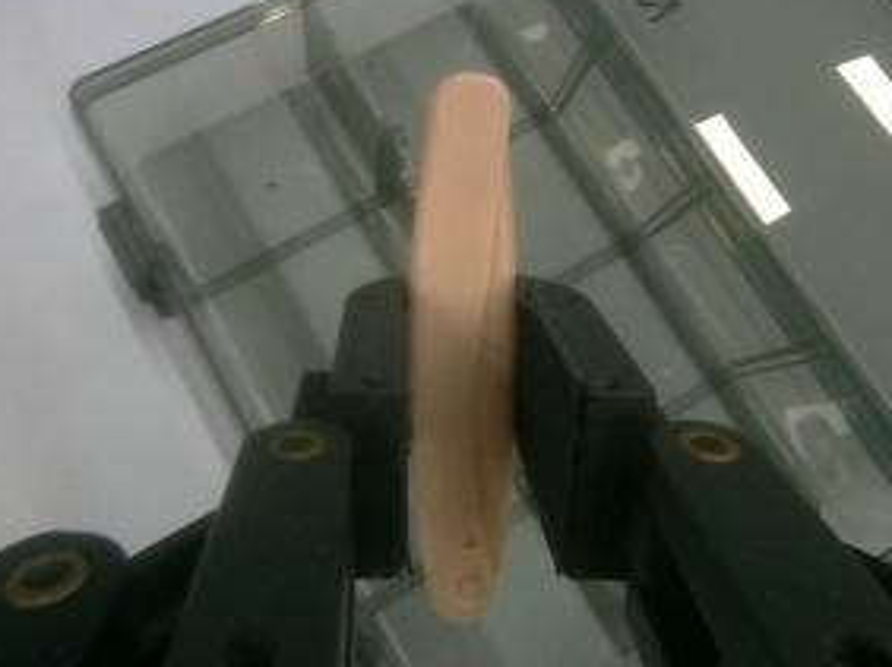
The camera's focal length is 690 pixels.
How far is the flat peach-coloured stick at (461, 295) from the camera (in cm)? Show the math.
Physical size ≈ 7.0 cm
Opposite edges: (461, 74), (461, 621)
Size in pixels = 621 - 74 = 547 px
Depth = focal length × physical size / size in pixels = 690 × 7.0 / 547 = 8.8 cm
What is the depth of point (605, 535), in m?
0.074
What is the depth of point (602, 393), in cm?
6.9
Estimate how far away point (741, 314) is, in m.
0.191
